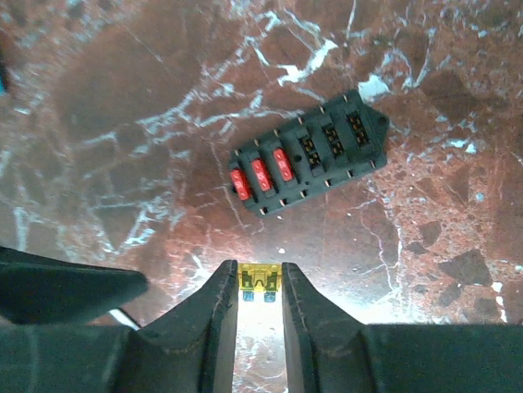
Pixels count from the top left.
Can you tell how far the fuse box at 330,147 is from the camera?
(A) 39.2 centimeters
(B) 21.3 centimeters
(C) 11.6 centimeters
(B)

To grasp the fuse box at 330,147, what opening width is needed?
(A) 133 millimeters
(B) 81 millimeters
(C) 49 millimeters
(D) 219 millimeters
(C)

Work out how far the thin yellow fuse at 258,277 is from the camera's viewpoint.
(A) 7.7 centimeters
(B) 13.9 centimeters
(B)

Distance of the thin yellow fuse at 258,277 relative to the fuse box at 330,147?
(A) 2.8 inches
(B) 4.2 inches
(B)

